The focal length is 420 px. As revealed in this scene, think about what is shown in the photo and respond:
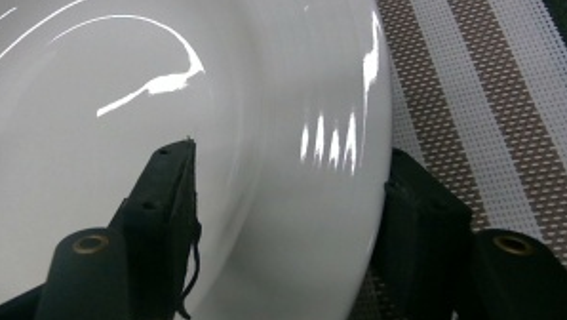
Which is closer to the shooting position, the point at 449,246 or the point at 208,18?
the point at 449,246

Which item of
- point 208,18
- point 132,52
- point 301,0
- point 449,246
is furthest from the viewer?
point 132,52

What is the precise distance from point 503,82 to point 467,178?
34mm

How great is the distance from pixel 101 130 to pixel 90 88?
2.1cm

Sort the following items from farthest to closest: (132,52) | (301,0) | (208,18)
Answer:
1. (132,52)
2. (208,18)
3. (301,0)

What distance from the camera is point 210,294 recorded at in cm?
8.3

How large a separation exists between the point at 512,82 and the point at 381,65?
2.85 inches

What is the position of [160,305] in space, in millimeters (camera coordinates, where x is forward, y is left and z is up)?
(73, 22, -26)

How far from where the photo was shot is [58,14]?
161mm

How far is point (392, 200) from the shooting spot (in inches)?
3.16

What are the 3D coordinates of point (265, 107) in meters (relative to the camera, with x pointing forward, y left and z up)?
(0.094, 0.004, 0.012)

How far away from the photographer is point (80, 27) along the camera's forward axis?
161 mm

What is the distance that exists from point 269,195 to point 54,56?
0.129 metres

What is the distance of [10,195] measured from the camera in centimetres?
15.0

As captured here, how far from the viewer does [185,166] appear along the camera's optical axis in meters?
0.088

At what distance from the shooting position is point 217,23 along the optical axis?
0.123 m

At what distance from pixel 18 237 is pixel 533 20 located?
19.1 cm

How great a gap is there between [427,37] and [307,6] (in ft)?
0.226

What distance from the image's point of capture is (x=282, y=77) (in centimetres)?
9.3

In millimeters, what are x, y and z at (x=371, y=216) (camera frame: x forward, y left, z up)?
(81, -16, -11)

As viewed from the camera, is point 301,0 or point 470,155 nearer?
point 301,0

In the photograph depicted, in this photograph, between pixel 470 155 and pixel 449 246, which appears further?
pixel 470 155

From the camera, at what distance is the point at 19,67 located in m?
0.163
